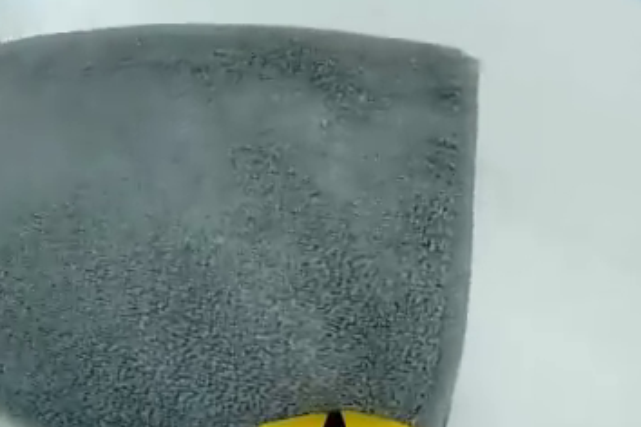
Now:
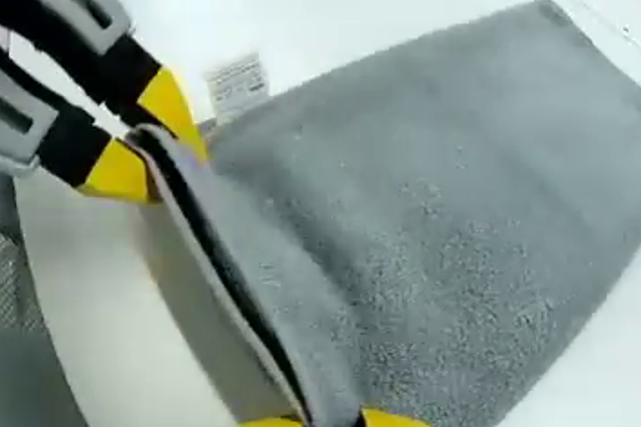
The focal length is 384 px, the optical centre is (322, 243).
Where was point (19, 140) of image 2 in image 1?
moved
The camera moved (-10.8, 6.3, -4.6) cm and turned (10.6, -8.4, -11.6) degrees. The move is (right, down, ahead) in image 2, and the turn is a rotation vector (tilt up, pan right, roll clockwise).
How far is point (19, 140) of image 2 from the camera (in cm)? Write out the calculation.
Same point in image 1: it moved, so can't triangulate
Depth by eye ≈ 10.0 cm
